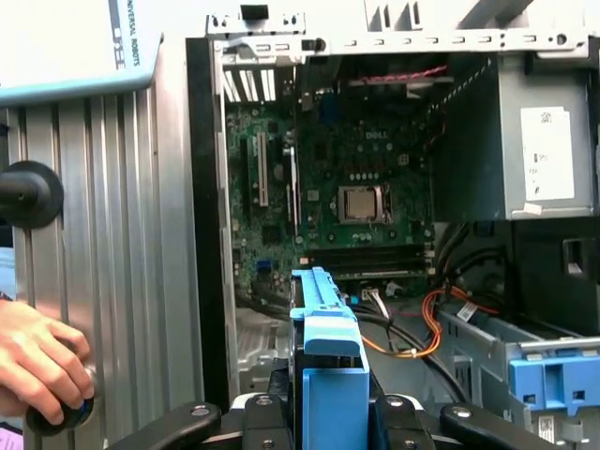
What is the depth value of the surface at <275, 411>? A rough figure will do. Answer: 10 cm or so.
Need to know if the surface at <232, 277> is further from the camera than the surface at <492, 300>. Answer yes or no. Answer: no
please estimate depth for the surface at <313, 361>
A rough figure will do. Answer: Maybe 12 cm.
